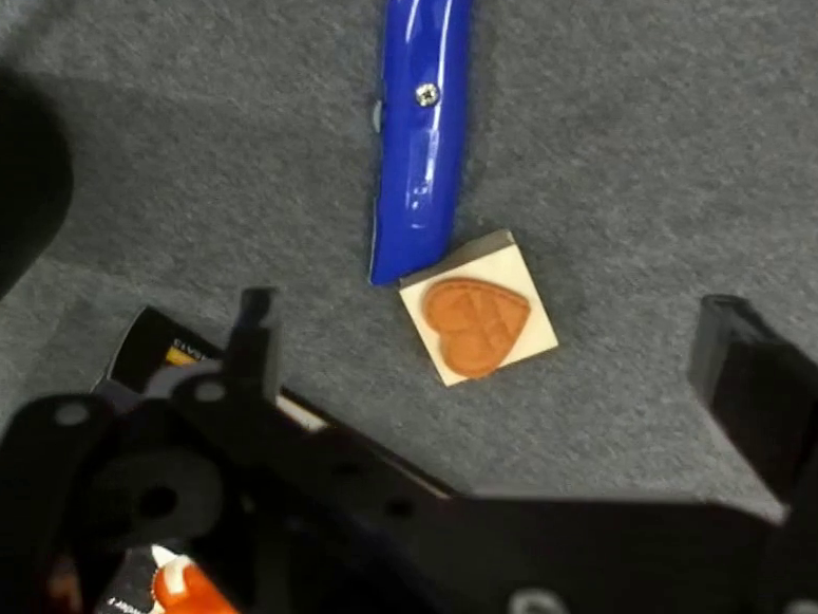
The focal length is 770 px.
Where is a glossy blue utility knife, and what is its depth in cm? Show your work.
Pixel: (423, 129)
Endpoints: (381, 105), (467, 110)
Apparent size = √((467 - 381)² + (110 - 105)²) = 86 px
Physical size ≈ 3.3 cm
Depth = focal length × physical size / apparent size = 770 × 3.3 / 86 = 29.5 cm
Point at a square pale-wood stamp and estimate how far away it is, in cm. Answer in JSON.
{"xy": [478, 327], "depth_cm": 32.4}
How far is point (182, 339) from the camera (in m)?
0.345
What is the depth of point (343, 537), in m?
0.082
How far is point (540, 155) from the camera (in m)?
0.317
